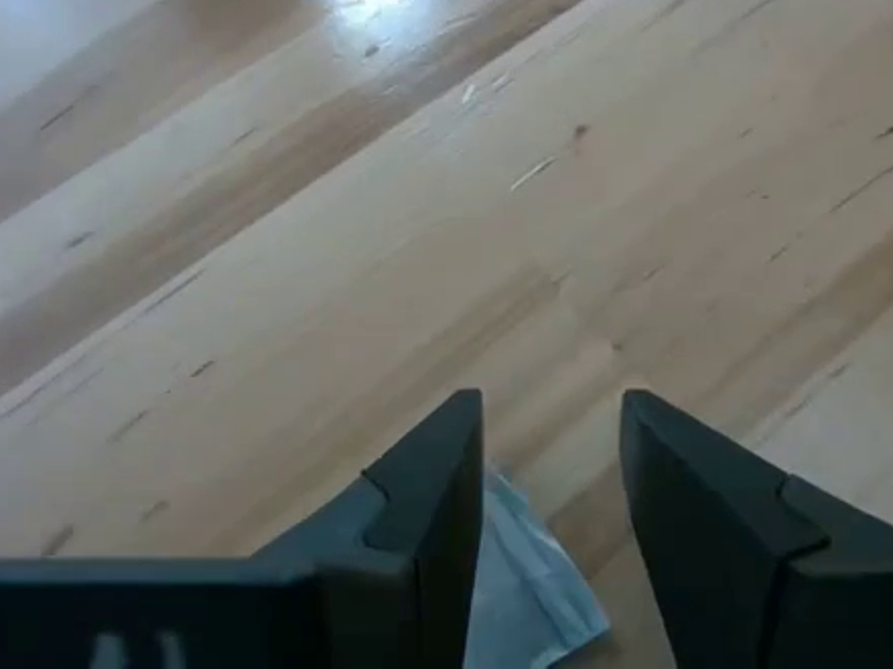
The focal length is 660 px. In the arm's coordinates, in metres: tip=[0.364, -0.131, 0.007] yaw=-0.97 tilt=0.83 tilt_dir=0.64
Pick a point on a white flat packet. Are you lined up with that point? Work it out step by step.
White flat packet: at (526, 586)
Going straight down, the gripper lands at: (560, 429)
Error right in the picture: about -0.006 m
Error up in the picture: about -0.025 m
Picture right, in the arm's axes = (cos(yaw), sin(yaw)) = (cos(-0.97), sin(-0.97)) = (0.565, -0.825)
Picture up, in the arm's axes = (-sin(yaw), cos(yaw)) = (0.825, 0.565)
Move = error right * picture right + error up * picture up = -0.006 * (0.565, -0.825) + (-0.025) * (0.825, 0.565) = (-0.024, -0.009) m
Target = tip + move = (0.364, -0.131) + (-0.024, -0.009) = (0.340, -0.140) m
Length of the move = sqrt((-0.024)^2 + (-0.009)^2) = 0.026 m
Lined up (within 0.02 m)? 0.026 >= 0.02, so no
